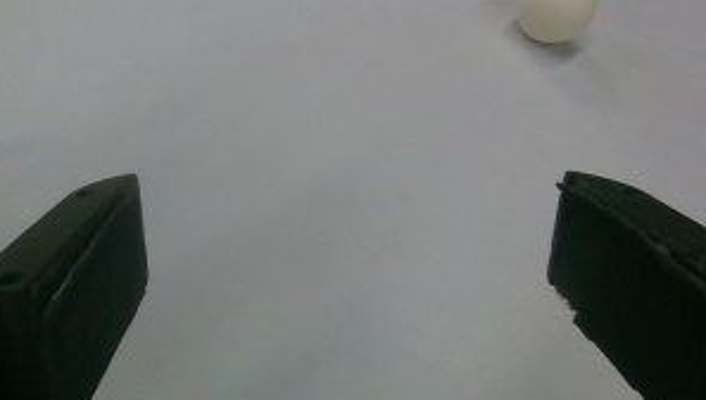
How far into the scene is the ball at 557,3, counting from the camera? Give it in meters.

Approximately 0.275 m.

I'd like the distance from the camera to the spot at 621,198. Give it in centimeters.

Looks like 7.8 cm.

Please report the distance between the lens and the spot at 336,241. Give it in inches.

I'd say 8.3 in.

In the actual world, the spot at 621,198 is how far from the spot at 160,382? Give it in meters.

Close to 0.150 m.

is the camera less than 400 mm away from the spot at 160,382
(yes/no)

yes

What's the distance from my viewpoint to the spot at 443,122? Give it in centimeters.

Looks like 25.6 cm.

